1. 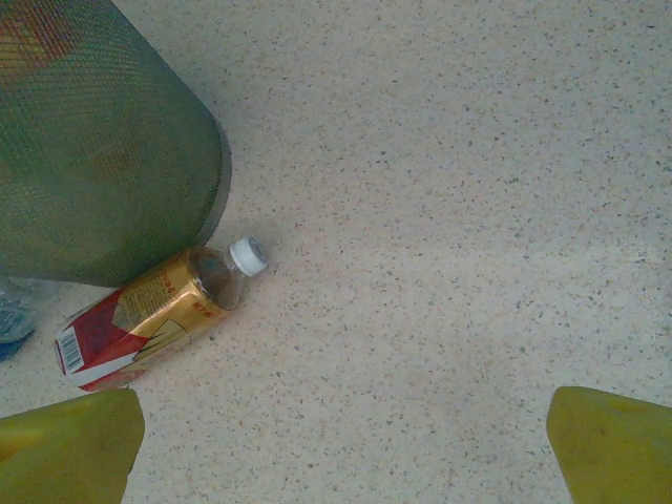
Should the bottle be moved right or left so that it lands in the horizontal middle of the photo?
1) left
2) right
2
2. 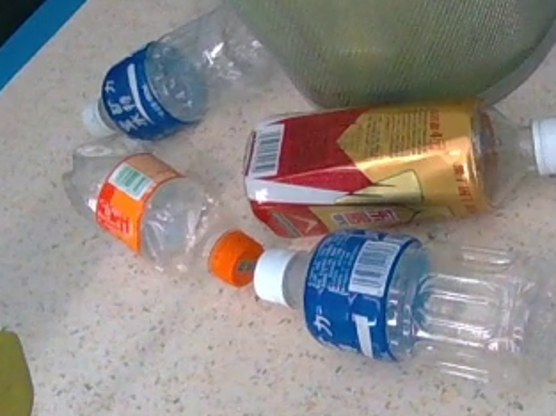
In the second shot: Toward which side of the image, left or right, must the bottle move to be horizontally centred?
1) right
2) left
2
